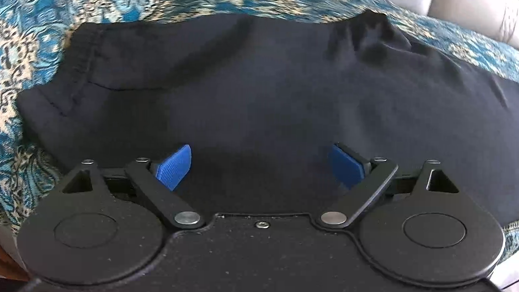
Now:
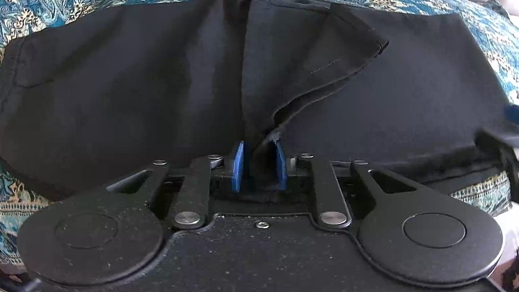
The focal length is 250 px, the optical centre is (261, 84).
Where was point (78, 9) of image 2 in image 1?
[154, 2]
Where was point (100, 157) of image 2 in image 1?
[249, 193]
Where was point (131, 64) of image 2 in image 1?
[269, 86]
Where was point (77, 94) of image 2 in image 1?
[202, 112]
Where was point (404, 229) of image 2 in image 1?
on the gripper
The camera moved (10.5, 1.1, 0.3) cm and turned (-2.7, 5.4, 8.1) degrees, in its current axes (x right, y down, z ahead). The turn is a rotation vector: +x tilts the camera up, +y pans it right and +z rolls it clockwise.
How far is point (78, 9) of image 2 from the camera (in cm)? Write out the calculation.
Match in image 1: (154, 2)
Lens distortion: too large to triangulate
Depth by eye ~ 36.6 cm
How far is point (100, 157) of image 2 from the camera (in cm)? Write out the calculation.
Match in image 1: (249, 193)
Lens distortion: too large to triangulate
Depth by eye ~ 14.9 cm
